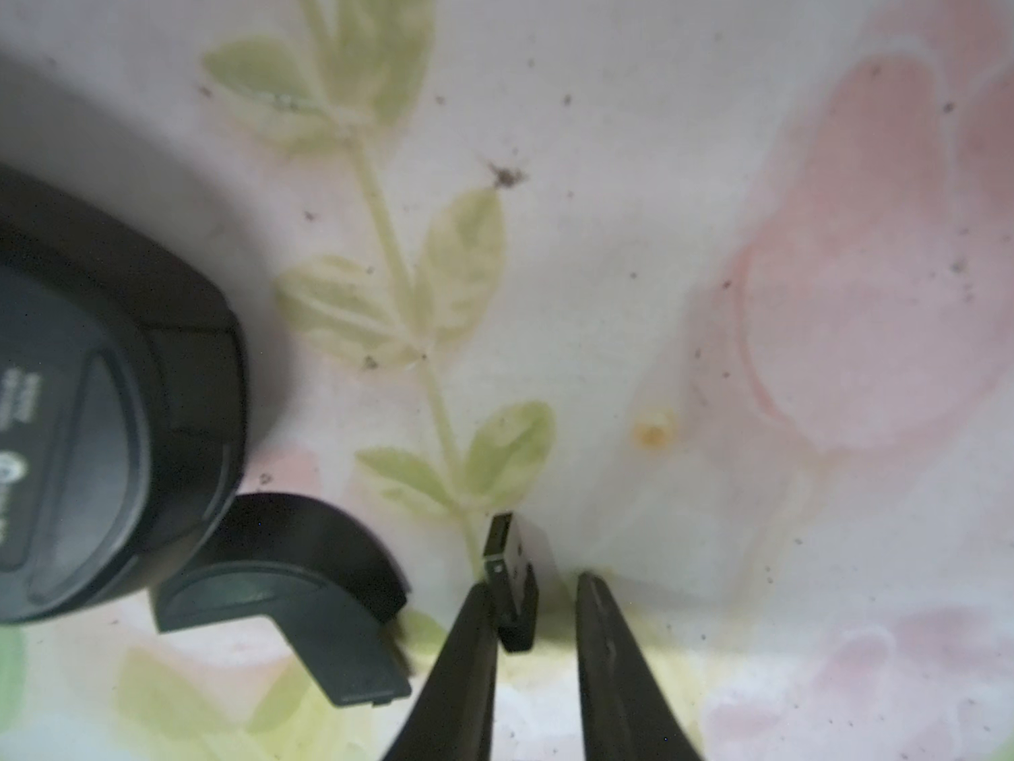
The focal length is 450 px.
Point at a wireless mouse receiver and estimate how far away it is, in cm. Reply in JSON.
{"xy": [511, 571], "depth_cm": 8.7}
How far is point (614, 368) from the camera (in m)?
0.080
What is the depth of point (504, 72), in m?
0.066
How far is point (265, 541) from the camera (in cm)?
8.8
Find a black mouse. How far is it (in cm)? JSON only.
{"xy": [32, 409], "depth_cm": 5.8}
